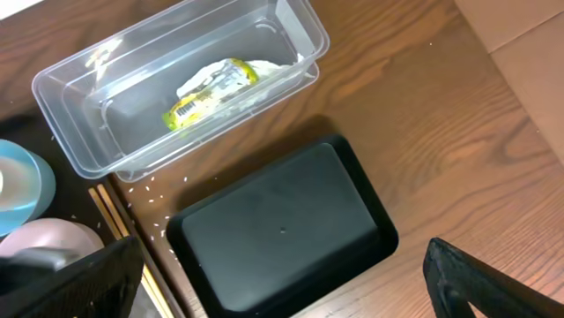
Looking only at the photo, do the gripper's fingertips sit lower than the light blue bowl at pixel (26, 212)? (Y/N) Y.
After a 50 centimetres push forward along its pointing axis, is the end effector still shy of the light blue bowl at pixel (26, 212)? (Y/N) N
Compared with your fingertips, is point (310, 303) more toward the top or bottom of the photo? Point (310, 303) is closer to the bottom edge than the fingertips.
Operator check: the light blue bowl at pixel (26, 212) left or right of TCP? I'm going with left.
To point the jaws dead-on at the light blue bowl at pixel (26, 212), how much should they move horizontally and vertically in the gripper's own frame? Move 31.3 centimetres left and 13.6 centimetres down.
